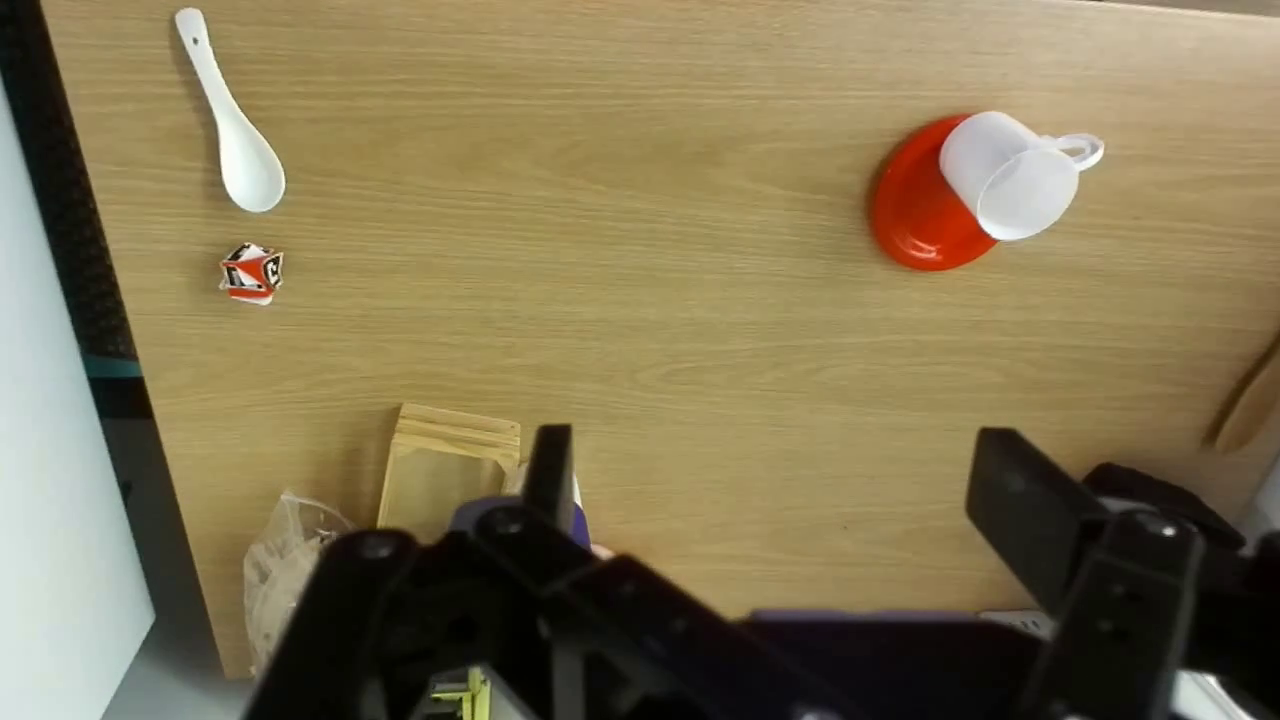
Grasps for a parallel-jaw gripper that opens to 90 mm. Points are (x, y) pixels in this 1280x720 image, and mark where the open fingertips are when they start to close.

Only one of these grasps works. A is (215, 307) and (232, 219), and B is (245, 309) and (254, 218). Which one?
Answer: B

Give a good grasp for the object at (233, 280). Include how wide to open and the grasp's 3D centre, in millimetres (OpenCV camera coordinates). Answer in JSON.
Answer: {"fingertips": [[221, 243], [293, 296]], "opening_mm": 65, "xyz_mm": [-312, -76, 598]}

